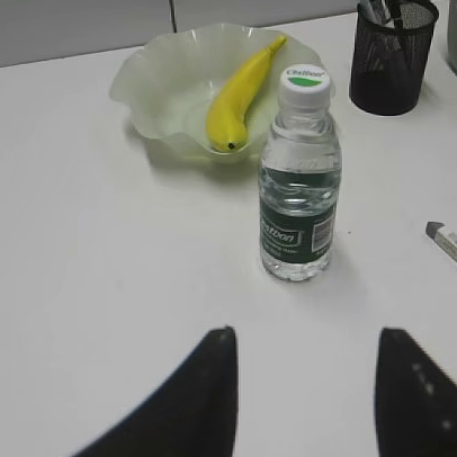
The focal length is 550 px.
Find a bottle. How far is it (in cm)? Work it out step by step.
Position in the image: (296, 185)
Endpoints: (258, 172), (341, 172)
Apparent span = 341 - 258 = 83 px
True span ≈ 5.7 cm
Depth = focal length × true span / apparent span = 550 × 5.7 / 83 = 37.8 cm
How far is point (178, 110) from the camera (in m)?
0.587
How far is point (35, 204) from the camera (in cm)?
48.7
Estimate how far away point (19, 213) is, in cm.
47.9
